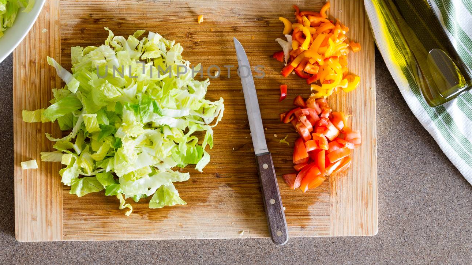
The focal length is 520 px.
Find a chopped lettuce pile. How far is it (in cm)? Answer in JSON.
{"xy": [129, 119], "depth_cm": 56.7}
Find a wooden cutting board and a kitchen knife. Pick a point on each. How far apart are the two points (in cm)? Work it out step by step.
Wooden cutting board: pixel (232, 142), depth: about 62.5 cm
Kitchen knife: pixel (262, 151), depth: about 60.7 cm
Difference across the image: about 3.5 cm
Depth difference = 62.5 - 60.7 = 1.8 cm
Total distance = sqrt(difference across the image^2 + depth difference^2) = sqrt(3.5^2 + 1.8^2) = 3.9 cm
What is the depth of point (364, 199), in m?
0.627
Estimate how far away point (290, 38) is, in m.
0.616
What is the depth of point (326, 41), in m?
0.597
